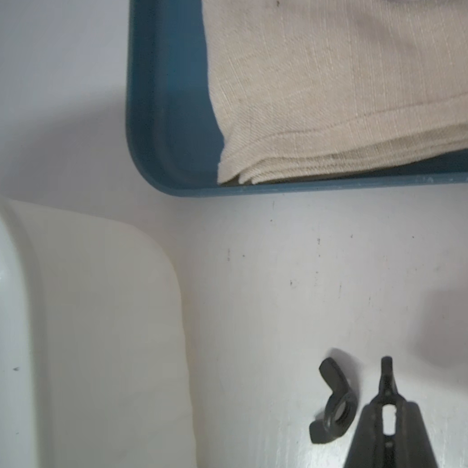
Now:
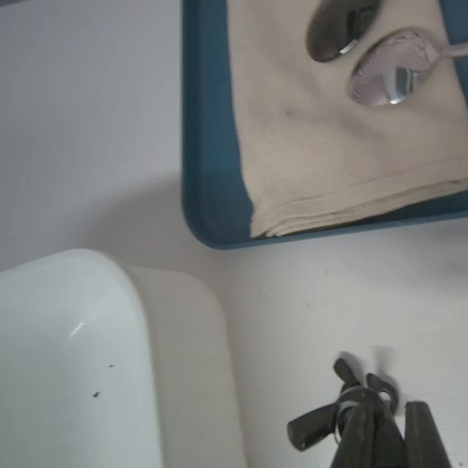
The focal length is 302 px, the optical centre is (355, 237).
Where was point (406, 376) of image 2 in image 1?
[418, 390]
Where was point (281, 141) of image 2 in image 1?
[265, 44]
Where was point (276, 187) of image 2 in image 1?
[255, 114]
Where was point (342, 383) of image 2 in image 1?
[330, 391]
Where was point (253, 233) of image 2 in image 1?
[221, 177]
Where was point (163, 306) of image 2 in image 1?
[68, 269]
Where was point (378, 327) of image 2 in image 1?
[383, 320]
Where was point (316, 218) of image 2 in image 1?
[308, 161]
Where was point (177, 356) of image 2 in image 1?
[88, 343]
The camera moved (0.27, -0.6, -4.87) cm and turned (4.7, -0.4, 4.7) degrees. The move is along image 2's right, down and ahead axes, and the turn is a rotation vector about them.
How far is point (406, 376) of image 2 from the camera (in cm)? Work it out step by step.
Match in image 1: (418, 390)
Lens distortion: small, but non-square pixels can throw off triangulation
Estimated depth ≈ 16.5 cm
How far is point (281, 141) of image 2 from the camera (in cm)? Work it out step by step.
Match in image 1: (265, 44)
Lens distortion: small, but non-square pixels can throw off triangulation
Estimated depth ≈ 17.1 cm
